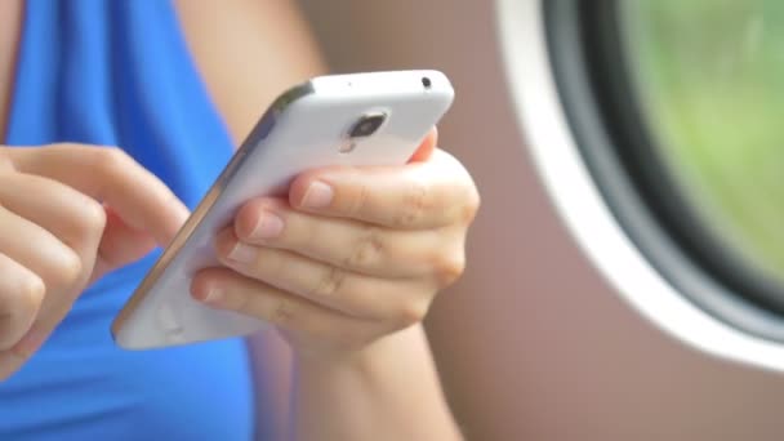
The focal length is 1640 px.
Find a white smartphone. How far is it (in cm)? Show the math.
Position in the image: (271, 169)
Endpoints: (116, 339), (436, 71)
Size in pixels = √((436 − 116)² + (339 − 71)²) = 417 px
True size ≈ 13.5 cm
Depth = focal length × true size / size in pixels = 1640 × 13.5 / 417 = 53.1 cm
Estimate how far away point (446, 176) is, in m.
0.585
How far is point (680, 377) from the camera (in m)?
0.784
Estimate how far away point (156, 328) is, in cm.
60.5
